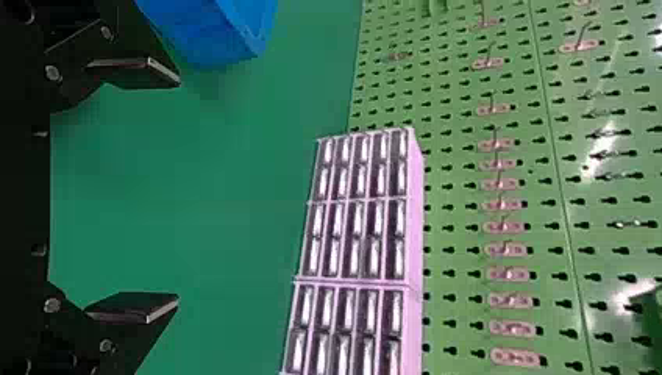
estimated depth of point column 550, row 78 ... 80.0 cm.
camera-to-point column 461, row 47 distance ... 94.8 cm.
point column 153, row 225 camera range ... 39.2 cm.
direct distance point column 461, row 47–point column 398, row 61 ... 17.8 cm.
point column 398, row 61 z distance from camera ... 101.8 cm.
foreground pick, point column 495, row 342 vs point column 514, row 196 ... Point column 495, row 342.
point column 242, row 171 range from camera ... 55.1 cm.
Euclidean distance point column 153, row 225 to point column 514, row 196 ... 68.6 cm.
